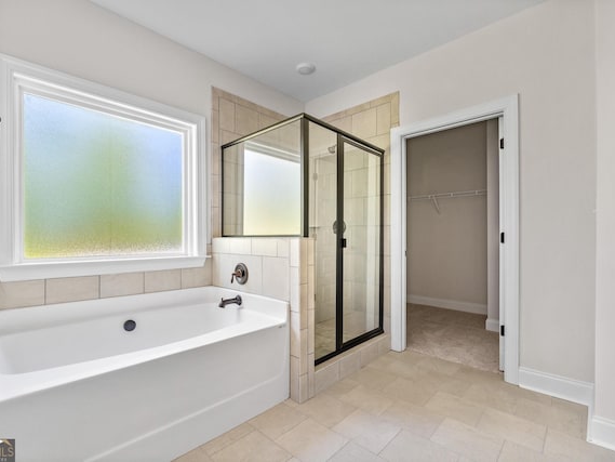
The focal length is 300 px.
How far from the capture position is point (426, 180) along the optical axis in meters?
4.68

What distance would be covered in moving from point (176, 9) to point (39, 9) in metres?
0.83

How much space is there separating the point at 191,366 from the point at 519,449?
1695 mm

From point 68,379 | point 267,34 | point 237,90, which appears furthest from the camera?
point 237,90

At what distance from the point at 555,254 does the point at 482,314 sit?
2.33 meters

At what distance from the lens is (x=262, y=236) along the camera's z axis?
239 cm

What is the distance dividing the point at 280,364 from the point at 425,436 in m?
0.89

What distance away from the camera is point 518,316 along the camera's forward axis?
2.25m

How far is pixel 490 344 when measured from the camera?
3024 mm

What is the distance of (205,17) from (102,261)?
193 cm

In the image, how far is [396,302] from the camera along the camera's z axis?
9.41ft

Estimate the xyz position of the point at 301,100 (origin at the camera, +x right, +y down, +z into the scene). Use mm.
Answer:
(-88, -1572, 3624)

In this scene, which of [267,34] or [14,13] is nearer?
[14,13]

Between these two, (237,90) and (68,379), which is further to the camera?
(237,90)

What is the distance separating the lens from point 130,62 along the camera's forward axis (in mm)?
2207

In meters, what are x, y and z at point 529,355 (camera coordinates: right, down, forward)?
(1.55, 0.88, 2.21)

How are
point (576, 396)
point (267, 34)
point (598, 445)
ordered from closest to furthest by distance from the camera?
point (598, 445) → point (576, 396) → point (267, 34)

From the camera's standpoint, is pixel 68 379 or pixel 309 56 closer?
pixel 68 379

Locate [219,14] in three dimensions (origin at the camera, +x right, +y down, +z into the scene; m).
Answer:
(-0.65, -1.59, 2.18)

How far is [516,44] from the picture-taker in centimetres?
229

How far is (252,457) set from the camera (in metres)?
1.45

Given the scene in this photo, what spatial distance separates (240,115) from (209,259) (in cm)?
145

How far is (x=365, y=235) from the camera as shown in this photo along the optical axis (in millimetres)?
2858
